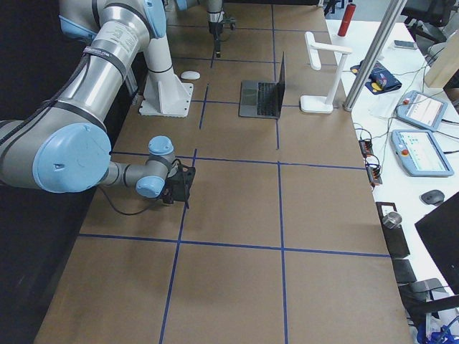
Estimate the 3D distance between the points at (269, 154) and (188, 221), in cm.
49.6
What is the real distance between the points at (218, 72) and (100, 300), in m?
1.32
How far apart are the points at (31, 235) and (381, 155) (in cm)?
158.4
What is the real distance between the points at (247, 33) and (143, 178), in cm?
152.5
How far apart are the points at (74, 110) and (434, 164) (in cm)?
156.1
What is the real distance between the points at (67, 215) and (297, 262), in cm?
96.5
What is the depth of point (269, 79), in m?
1.59
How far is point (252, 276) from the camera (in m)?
0.95
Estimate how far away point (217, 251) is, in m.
1.00
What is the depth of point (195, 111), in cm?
143.9
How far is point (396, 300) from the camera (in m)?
0.91
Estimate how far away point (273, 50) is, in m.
1.77
